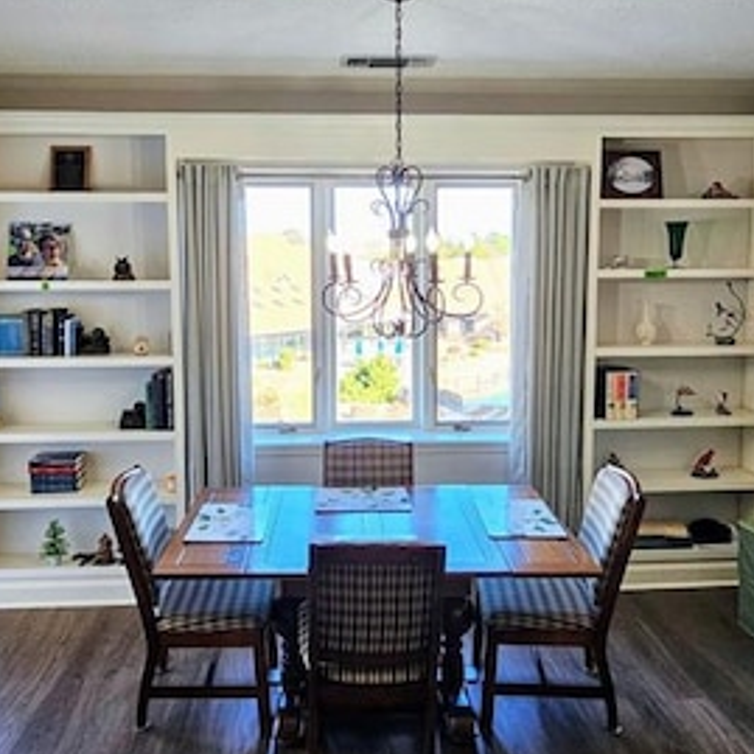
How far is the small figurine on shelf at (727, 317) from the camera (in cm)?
531.2
